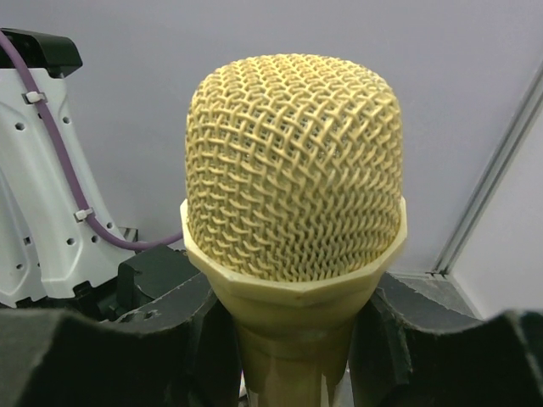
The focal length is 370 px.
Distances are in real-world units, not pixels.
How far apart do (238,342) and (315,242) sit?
0.046 meters

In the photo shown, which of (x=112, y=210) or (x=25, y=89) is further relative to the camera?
(x=112, y=210)

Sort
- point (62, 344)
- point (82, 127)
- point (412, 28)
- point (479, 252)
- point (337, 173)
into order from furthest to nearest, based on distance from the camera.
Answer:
point (479, 252)
point (82, 127)
point (412, 28)
point (337, 173)
point (62, 344)

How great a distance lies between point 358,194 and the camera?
0.066m

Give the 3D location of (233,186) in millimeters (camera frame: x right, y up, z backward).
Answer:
(-7, 3, -68)

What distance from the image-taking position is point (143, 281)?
0.839ft

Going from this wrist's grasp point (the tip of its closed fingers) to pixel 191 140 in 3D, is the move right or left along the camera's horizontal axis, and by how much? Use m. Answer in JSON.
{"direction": "left", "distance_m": 0.026}

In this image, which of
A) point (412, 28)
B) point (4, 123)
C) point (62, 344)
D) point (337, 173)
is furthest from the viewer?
point (412, 28)

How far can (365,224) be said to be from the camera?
0.070 meters

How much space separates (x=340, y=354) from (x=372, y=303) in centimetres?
2.0

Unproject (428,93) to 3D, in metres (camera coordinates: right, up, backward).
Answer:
(0.294, 0.205, -0.662)

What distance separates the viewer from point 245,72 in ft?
0.238

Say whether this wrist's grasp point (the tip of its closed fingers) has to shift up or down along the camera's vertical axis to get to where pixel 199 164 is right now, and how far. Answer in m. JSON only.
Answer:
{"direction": "up", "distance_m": 0.025}

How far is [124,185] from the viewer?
0.708 metres

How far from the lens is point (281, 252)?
0.224ft

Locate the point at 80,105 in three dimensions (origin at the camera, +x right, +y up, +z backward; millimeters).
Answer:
(-312, 161, -625)

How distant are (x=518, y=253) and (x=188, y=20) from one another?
727mm

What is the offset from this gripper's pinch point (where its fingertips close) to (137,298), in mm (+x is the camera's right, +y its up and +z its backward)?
(-102, -49, -110)

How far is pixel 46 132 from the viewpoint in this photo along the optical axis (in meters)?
0.299

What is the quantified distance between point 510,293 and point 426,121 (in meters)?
0.381

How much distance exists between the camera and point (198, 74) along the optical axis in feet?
2.013

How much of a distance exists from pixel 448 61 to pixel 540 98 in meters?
0.204

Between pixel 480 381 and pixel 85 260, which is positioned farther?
pixel 85 260

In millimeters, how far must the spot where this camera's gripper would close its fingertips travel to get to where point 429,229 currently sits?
775

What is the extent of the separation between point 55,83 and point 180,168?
15.56 inches

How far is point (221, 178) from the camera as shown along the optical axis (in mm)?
69
